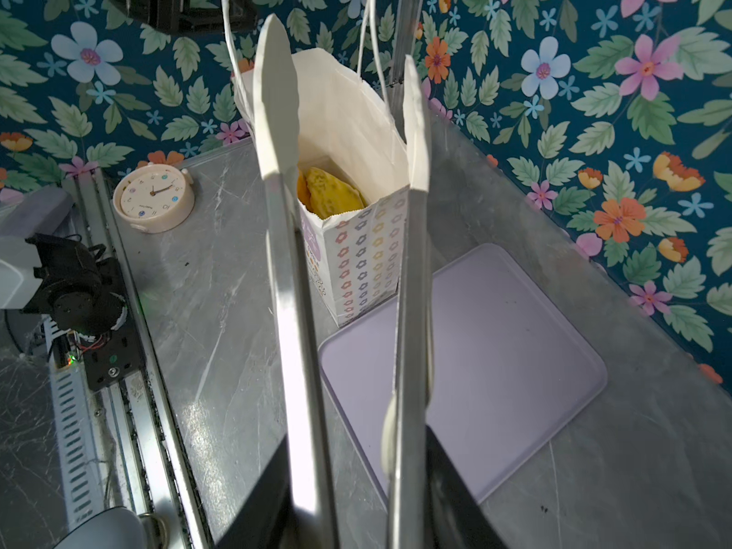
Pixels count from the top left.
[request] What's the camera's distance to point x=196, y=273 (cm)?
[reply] Looking through the camera, point x=196, y=273 is about 52.2 cm away.
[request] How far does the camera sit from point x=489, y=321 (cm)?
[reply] From where the picture was taken, point x=489, y=321 is about 50.9 cm away.
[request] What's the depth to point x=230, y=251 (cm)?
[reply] The distance from the camera to point x=230, y=251 is 54.3 cm.
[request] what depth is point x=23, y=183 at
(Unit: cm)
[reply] Point x=23, y=183 is at a depth of 55.4 cm.
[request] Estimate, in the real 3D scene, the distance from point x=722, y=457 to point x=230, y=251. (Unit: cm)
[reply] Between point x=722, y=457 and point x=230, y=251, the distance is 79.7 cm.
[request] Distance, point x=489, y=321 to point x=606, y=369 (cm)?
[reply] The Euclidean distance from point x=489, y=321 to point x=606, y=369 measures 18.1 cm.
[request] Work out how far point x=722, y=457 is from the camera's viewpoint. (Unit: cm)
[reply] From the lens, point x=722, y=457 is about 45.1 cm away.
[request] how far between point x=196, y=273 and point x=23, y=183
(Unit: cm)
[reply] The direct distance between point x=196, y=273 and point x=23, y=183 works out to 38.5 cm.
